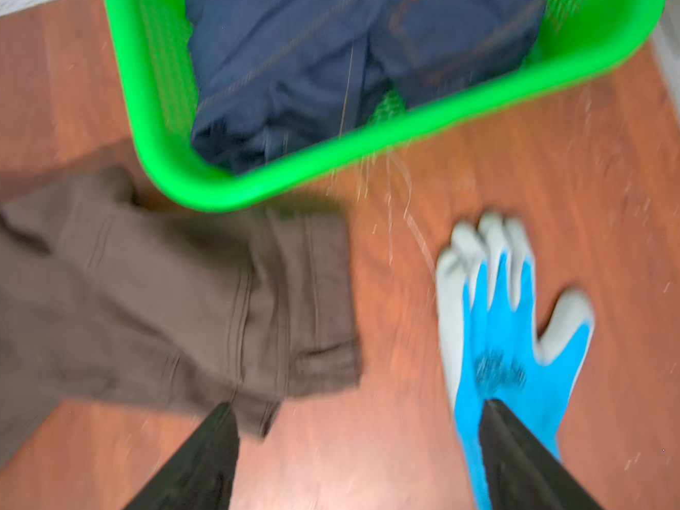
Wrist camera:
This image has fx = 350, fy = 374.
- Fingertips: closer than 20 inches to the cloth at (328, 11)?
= Yep
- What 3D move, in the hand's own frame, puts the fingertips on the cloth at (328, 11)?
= Left 1.4 inches; up 4.4 inches; forward 11.1 inches
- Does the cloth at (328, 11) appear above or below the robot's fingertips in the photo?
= Above
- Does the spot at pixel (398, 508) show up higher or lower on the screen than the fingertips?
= Lower
